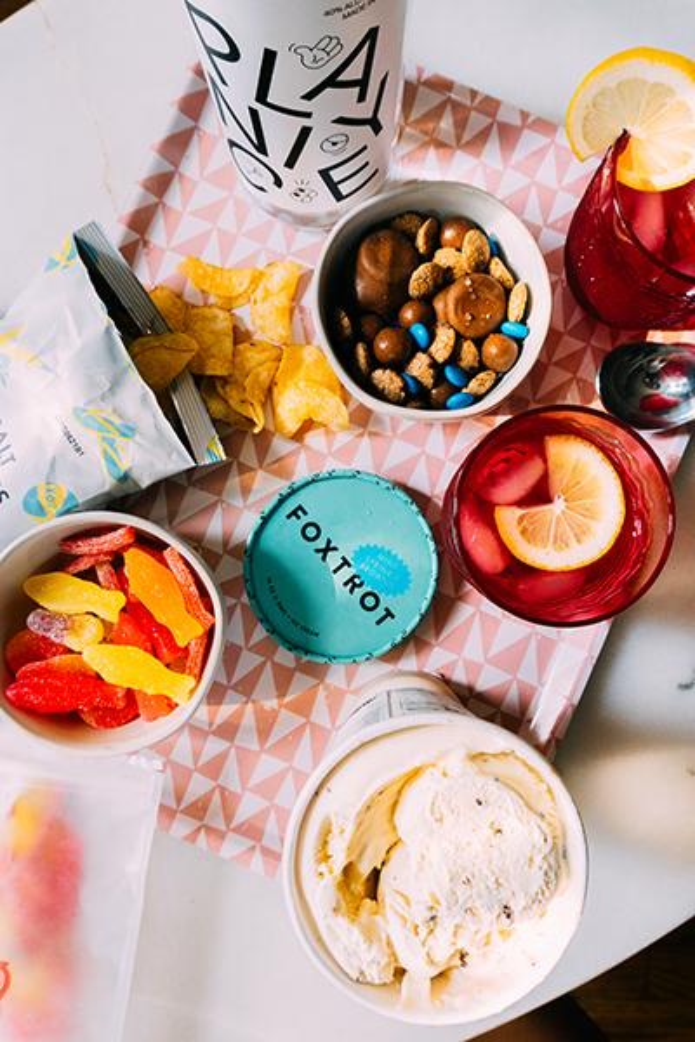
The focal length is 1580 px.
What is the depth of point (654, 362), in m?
0.653
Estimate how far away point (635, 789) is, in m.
0.656
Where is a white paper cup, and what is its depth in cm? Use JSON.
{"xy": [480, 735], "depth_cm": 57.6}
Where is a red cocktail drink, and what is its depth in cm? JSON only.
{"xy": [560, 516], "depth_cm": 62.9}
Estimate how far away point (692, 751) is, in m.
0.656
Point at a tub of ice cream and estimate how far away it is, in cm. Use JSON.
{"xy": [433, 858], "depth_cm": 58.8}
